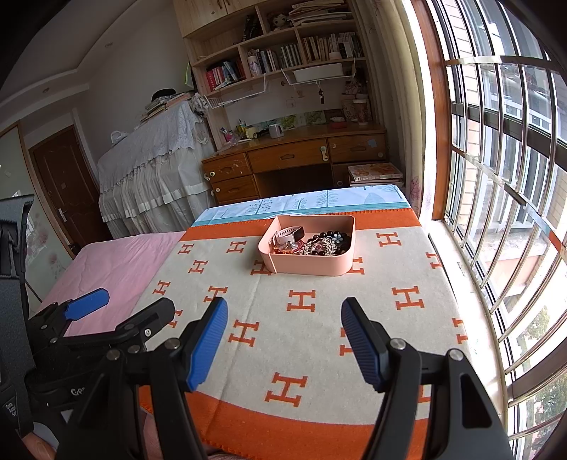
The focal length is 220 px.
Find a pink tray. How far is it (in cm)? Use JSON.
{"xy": [335, 265], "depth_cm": 35.6}
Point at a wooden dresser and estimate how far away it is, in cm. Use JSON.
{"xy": [312, 159], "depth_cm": 118.6}
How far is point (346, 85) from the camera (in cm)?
121.2
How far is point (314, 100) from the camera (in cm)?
138.6
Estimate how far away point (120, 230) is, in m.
1.851
